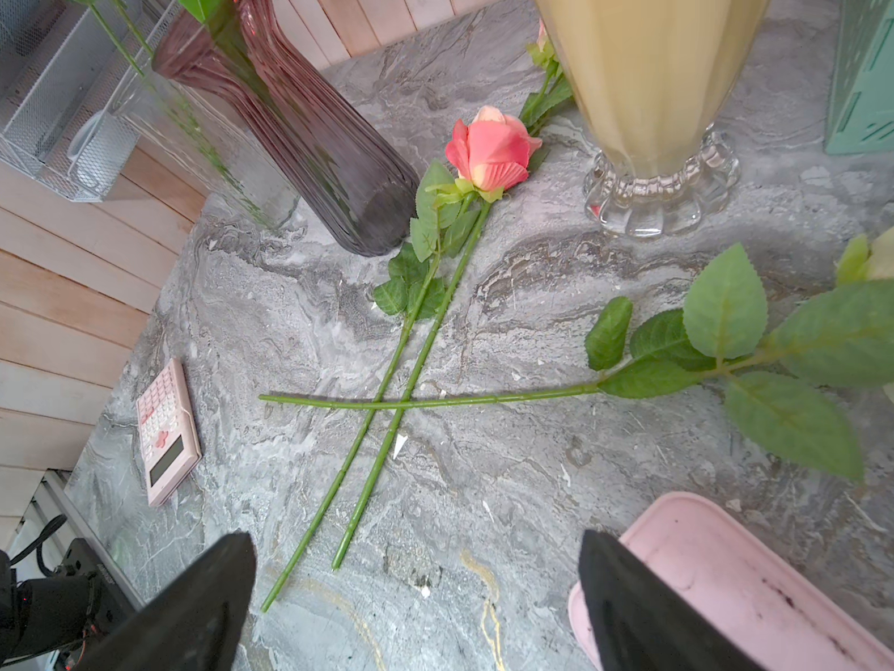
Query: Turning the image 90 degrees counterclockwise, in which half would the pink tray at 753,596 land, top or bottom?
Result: top
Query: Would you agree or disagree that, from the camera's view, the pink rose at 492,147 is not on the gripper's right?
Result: disagree
